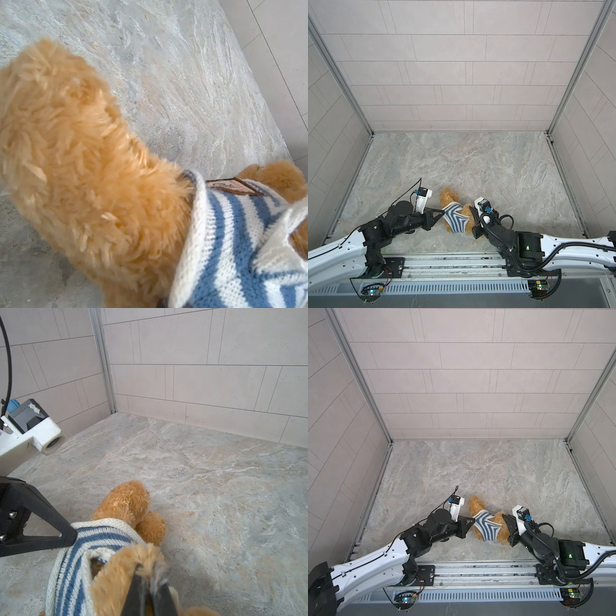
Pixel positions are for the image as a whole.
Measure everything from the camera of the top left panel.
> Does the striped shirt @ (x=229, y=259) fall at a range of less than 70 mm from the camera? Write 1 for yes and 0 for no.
0
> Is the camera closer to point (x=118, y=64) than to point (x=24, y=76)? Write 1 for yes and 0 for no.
0
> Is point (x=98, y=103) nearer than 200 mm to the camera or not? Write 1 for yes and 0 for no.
1
